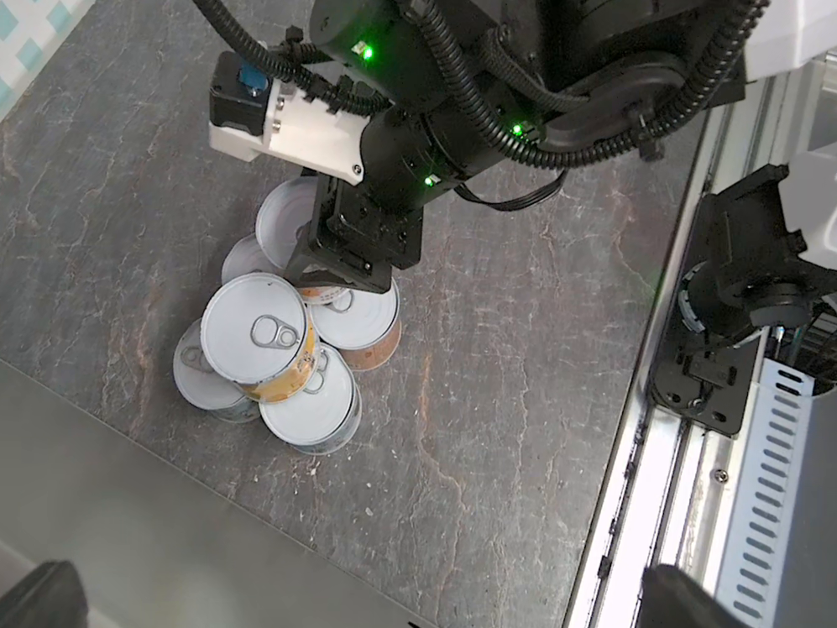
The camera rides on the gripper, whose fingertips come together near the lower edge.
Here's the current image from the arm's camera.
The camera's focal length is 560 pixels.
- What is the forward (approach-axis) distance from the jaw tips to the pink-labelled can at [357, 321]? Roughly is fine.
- 13 in
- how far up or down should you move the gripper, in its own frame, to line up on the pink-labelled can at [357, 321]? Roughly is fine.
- down by 6 in
